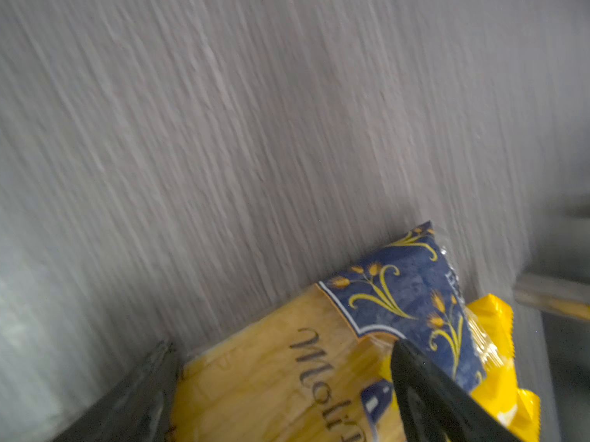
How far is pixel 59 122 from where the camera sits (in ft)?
0.24

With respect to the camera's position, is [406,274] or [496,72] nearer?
[406,274]

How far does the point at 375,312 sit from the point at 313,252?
0.03 m

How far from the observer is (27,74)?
69 mm

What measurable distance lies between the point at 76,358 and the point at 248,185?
0.08 m

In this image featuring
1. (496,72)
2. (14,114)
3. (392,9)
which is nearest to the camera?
(14,114)

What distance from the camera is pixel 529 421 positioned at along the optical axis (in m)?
0.17

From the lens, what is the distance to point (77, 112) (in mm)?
75

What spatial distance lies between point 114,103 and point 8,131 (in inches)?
1.11

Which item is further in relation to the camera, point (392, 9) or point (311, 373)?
point (392, 9)

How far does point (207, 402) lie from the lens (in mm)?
87

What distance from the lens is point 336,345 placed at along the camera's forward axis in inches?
3.82

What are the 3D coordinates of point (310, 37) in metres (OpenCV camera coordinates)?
(0.006, -0.076, 0.112)

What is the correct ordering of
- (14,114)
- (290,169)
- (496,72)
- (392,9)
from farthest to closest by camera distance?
(496,72)
(392,9)
(290,169)
(14,114)

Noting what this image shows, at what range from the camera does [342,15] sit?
0.392ft

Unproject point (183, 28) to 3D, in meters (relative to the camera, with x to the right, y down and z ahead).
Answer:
(-0.040, -0.064, 0.088)

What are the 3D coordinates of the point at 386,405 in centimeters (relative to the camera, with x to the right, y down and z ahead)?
(3.2, 6.1, 9.6)

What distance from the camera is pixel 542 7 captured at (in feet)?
0.69

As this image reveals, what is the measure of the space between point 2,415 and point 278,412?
8.0 cm

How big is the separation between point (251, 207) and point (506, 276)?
0.21m

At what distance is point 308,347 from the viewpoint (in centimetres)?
9.7

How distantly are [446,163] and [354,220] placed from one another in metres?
0.08

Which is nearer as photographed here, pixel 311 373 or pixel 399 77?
pixel 311 373
